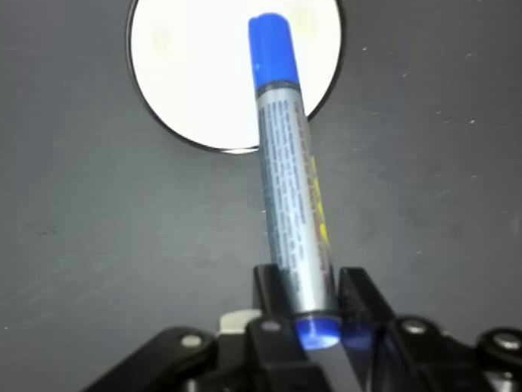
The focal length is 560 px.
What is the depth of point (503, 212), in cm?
37.1
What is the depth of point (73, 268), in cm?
39.6
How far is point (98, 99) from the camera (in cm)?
34.7
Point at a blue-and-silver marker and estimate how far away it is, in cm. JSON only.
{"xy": [289, 180], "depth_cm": 18.4}
